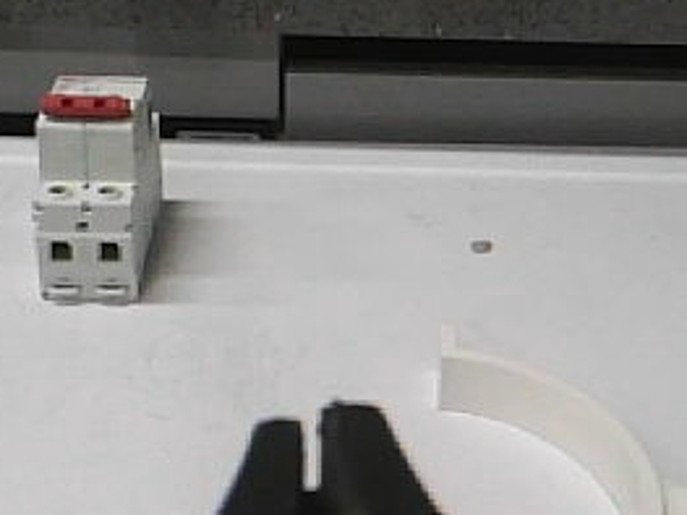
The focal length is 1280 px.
[INFO] range to point (71, 126): 0.450 m
[INFO] range to point (542, 134): 0.589 m
[INFO] range to point (40, 74): 0.569 m
[INFO] range to point (528, 30): 0.539 m
[INFO] range to point (521, 435): 0.416 m
[INFO] range to point (447, 124): 0.585 m
[INFO] point (71, 192) depth (from camera): 0.455 m
